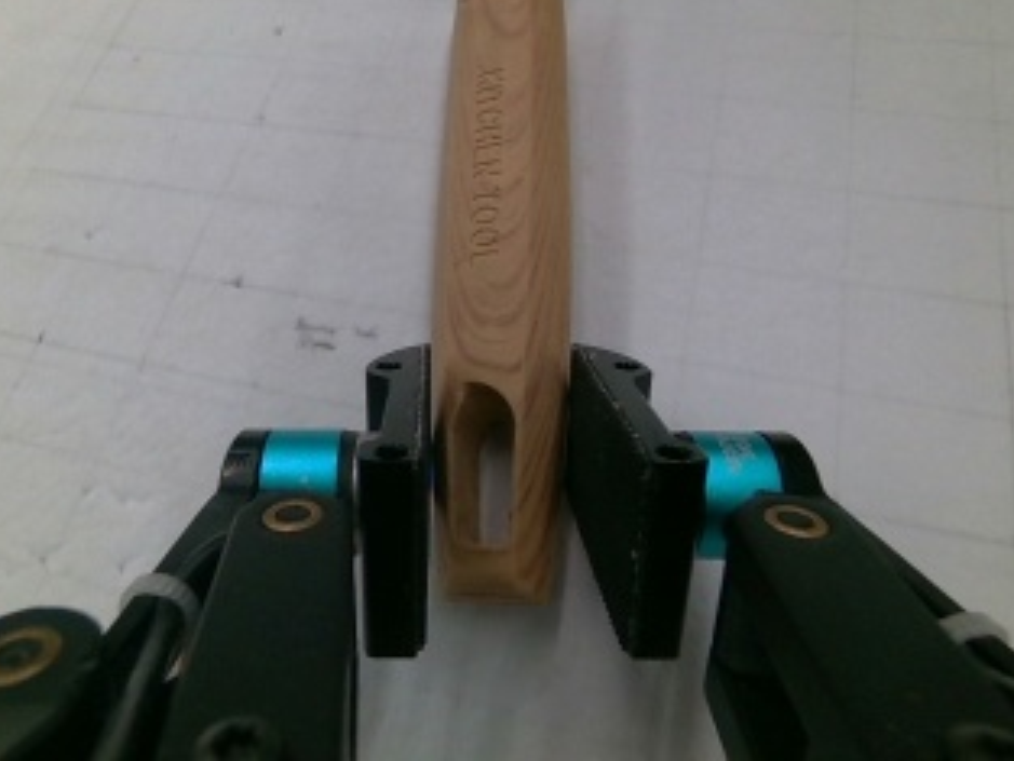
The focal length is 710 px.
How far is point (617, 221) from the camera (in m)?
0.131
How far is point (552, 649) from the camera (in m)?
0.102
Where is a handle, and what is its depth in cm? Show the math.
Position in the image: (500, 228)
Opposite edges: (436, 289), (569, 294)
Size in pixels = sqrt((569 - 436)**2 + (294 - 289)**2) = 133 px
Physical size ~ 1.9 cm
Distance from the camera = focal length * physical size / size in pixels = 710 * 1.9 / 133 = 10.1 cm
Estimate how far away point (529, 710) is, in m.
0.099
